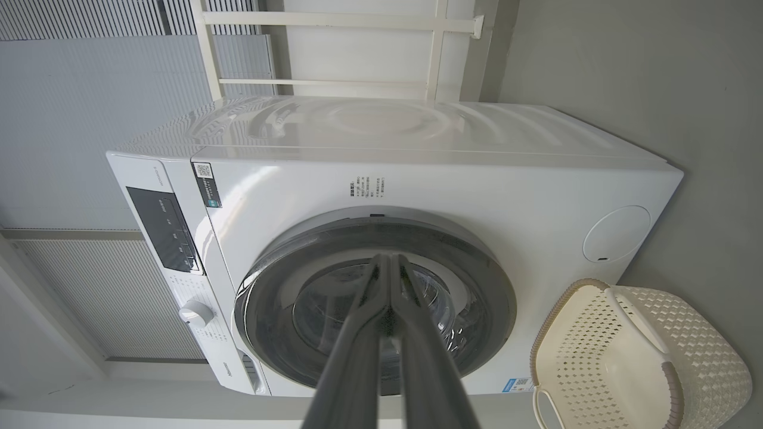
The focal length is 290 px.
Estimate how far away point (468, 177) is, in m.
0.381
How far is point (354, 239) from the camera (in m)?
0.369
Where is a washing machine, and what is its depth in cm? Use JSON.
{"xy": [282, 186], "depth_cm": 37.7}
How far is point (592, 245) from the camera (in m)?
0.454
